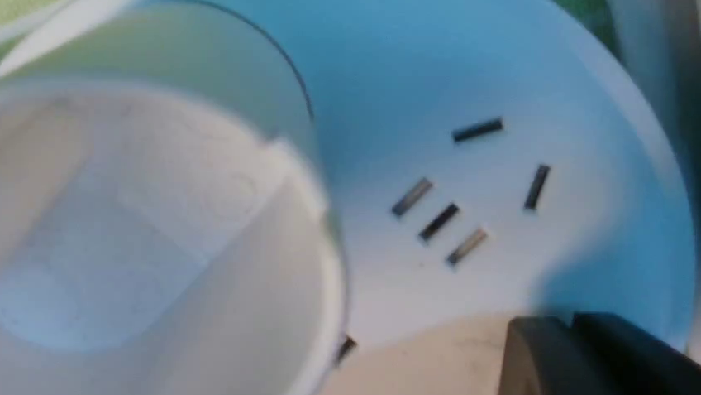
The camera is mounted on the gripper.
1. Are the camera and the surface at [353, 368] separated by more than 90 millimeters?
Yes
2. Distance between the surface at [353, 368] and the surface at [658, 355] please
Roughly 4.8 centimeters
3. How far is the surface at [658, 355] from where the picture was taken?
Roughly 10.5 centimeters
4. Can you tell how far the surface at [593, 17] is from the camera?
Roughly 13.9 centimeters
